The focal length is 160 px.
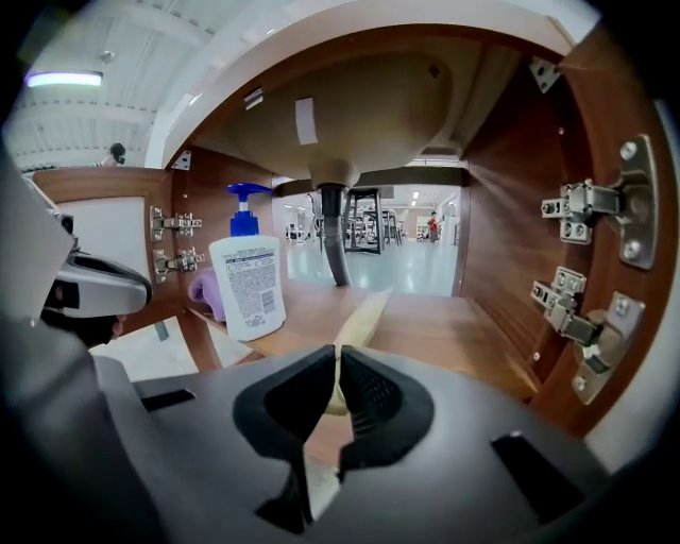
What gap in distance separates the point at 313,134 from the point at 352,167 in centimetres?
8.6

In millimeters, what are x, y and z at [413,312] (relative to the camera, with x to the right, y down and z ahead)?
(110, 66, 223)

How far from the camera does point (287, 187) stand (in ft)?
1.611

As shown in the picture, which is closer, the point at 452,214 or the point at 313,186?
the point at 313,186

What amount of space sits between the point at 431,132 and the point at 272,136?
23.4cm

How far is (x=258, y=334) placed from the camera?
0.160 metres

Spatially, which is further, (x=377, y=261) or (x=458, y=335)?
(x=377, y=261)

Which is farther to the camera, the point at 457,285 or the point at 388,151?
the point at 457,285

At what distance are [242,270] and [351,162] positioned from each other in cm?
22.4

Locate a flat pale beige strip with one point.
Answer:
[361,318]

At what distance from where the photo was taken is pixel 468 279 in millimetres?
293

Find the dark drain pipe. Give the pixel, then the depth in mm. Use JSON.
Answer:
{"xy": [334, 245], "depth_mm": 287}

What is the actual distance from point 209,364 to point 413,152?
2.100 ft

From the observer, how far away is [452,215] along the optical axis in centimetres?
491.4

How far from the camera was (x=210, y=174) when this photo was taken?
278 mm

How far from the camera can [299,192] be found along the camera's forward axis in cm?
47.8

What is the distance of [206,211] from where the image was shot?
289 mm

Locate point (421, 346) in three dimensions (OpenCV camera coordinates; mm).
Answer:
(85, 82, 149)

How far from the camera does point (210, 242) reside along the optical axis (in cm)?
31.0
